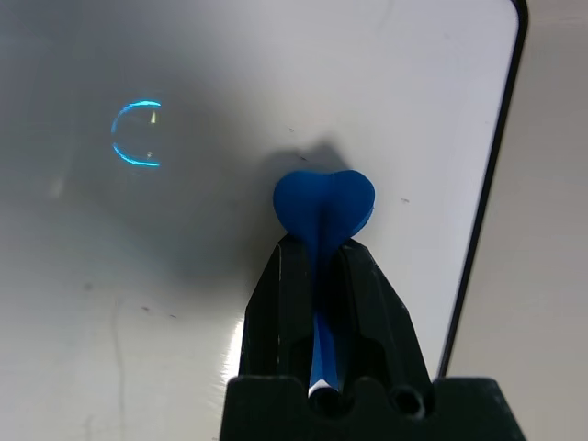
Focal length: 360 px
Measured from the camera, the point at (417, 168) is 138 mm away.
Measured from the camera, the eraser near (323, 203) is 115 mm away.
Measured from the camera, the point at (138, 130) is 108 mm away.
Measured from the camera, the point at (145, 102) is 107 mm away.
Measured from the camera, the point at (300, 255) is 104 mm away.
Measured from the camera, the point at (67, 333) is 115 mm away.
